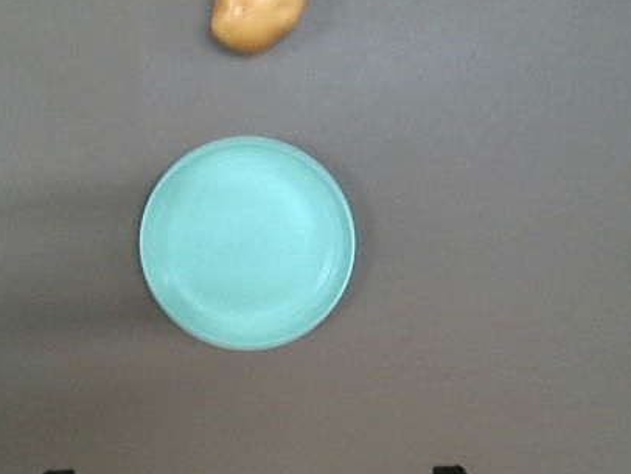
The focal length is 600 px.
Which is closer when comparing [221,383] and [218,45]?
[218,45]

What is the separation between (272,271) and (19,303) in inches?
9.81

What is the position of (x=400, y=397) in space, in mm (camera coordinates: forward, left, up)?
(619, -87, -166)

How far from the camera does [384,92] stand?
0.557 metres

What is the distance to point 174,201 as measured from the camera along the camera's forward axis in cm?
54.7

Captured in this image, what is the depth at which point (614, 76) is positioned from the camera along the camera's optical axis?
1.868ft

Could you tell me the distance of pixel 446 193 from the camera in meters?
0.580

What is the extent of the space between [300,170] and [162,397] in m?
0.270

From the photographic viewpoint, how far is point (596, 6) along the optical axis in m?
0.556

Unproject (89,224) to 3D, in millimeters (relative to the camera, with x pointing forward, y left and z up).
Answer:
(561, 214, 12)

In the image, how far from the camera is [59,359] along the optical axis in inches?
23.03

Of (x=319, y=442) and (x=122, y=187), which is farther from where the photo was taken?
(x=319, y=442)

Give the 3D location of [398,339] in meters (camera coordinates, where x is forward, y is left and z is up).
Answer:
(0.606, -0.084, -0.104)

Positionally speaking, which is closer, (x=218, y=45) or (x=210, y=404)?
(x=218, y=45)

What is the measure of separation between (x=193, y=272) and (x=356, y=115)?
0.695ft

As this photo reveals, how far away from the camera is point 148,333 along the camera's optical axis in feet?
1.922

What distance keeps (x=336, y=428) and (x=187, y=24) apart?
0.421m

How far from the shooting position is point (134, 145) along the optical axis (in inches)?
21.65

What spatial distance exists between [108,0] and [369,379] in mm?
435

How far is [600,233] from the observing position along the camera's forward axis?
0.599 m

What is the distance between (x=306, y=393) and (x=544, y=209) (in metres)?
0.300
